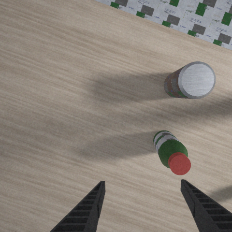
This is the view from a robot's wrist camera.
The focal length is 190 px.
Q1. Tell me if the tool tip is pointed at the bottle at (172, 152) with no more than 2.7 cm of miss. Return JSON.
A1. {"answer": false}

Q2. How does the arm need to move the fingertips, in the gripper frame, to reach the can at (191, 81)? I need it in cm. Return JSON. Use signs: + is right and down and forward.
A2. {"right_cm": 7.4, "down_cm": -9.7, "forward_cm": 10.6}

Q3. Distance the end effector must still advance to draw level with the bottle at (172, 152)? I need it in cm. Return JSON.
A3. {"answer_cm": 11.2}

